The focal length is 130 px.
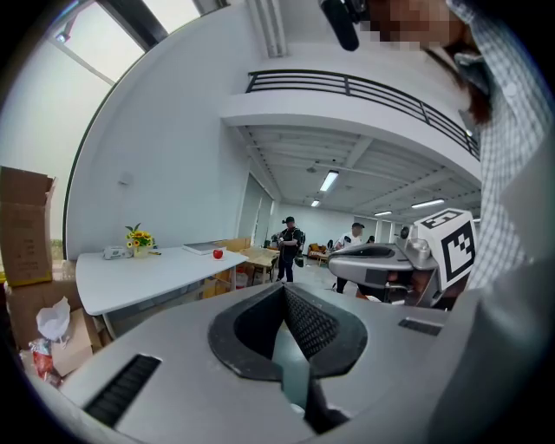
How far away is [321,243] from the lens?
5233 millimetres

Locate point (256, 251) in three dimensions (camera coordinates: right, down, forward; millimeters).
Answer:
(-517, 683, 2858)

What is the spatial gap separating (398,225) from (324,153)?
16.542ft

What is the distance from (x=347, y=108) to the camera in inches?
45.37

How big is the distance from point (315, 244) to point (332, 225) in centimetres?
109.6

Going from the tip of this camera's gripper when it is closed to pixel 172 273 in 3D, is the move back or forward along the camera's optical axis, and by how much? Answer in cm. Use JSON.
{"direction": "forward", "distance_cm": 46.6}

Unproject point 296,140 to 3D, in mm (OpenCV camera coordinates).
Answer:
(299, -1441, 2110)

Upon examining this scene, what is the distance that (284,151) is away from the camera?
2.526 m

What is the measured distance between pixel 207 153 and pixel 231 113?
2.079ft

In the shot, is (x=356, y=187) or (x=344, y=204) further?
(x=344, y=204)

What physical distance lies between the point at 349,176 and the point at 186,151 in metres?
3.391

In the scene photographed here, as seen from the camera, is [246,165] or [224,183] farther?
[246,165]

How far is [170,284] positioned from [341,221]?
558.4cm

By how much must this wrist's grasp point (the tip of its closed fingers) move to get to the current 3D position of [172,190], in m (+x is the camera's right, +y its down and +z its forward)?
(-1.019, -0.348, 0.905)

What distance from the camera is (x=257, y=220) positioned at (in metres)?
4.627

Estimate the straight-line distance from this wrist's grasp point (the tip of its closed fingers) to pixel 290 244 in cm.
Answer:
246.4

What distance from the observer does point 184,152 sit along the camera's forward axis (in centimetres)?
104.3

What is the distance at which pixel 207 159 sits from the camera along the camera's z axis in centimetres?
140.6

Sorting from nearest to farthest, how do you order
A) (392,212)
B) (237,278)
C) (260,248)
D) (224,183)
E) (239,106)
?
(239,106) → (224,183) → (237,278) → (260,248) → (392,212)

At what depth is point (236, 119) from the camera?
1413 mm

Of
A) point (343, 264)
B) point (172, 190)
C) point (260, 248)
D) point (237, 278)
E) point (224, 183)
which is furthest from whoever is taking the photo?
point (260, 248)

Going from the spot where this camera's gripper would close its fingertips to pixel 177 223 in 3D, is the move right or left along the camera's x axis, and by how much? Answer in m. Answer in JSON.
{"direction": "left", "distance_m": 1.056}

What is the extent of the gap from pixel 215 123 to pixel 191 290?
188.3 centimetres

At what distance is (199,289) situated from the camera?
3.240 ft

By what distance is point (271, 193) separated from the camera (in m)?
4.869

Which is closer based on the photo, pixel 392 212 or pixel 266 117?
pixel 266 117

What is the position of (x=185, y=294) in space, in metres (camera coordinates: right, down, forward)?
(-0.739, 0.574, 0.817)
